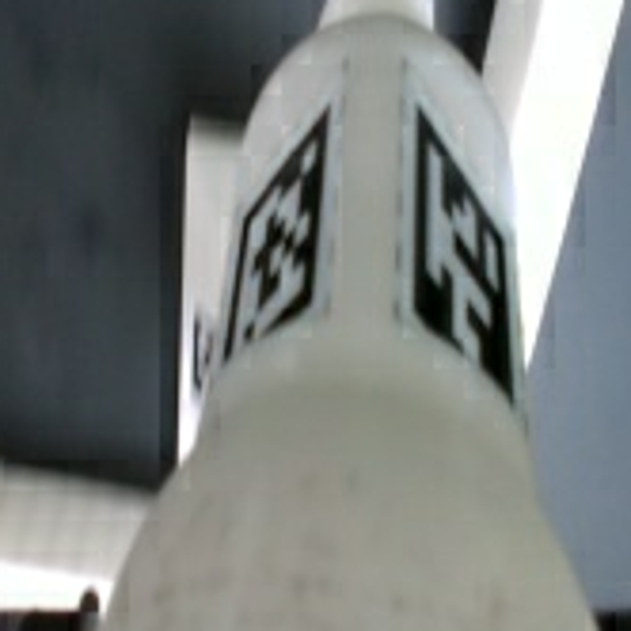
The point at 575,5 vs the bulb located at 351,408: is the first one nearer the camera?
no
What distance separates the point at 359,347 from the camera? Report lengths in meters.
0.073 m
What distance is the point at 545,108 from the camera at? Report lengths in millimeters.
173 mm
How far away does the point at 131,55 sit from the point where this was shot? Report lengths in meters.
0.188 m
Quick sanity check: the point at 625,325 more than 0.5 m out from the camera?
no
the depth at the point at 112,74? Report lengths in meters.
0.190 m
